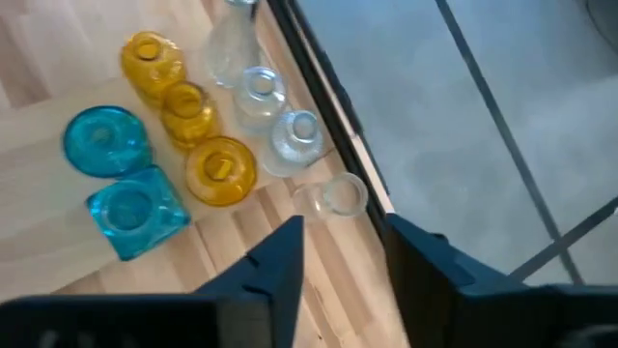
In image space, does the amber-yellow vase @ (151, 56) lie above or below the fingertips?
above
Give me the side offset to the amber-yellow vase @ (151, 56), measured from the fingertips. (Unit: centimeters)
17 centimeters left
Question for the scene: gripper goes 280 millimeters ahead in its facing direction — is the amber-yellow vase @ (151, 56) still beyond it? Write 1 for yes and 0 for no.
0
